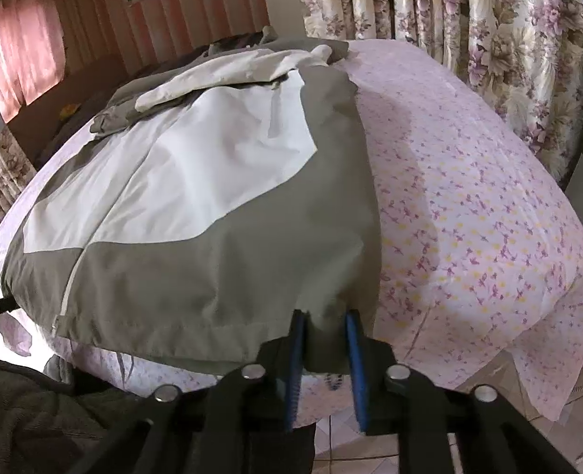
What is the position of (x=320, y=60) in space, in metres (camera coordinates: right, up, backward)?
(0.036, 0.259, -0.362)

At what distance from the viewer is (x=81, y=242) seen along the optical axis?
0.230 m

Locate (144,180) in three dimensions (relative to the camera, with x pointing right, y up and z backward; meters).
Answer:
(-0.150, 0.056, -0.261)

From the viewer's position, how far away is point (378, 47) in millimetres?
519

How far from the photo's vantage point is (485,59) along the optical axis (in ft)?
1.665

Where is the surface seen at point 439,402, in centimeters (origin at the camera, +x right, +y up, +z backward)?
(3.7, -4.3, -5.8)

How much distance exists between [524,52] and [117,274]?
0.952m

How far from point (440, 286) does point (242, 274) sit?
109 millimetres

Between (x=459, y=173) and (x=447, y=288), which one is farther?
(x=459, y=173)

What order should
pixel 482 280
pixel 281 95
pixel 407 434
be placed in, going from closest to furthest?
pixel 407 434 < pixel 482 280 < pixel 281 95

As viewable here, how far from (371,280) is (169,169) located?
222mm

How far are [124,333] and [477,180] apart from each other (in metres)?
0.272

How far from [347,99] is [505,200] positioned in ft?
0.529

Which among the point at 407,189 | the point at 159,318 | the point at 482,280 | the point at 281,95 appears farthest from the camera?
the point at 281,95

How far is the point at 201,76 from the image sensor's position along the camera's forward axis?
387 millimetres

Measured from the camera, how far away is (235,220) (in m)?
0.173

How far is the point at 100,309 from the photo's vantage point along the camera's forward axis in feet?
0.562

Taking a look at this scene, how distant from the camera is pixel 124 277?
0.588 ft

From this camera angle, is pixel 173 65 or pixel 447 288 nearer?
pixel 447 288

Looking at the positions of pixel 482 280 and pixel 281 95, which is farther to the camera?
pixel 281 95

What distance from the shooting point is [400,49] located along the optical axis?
49.2 centimetres

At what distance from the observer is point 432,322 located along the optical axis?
0.146 m

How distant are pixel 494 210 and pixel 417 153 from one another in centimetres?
8.3
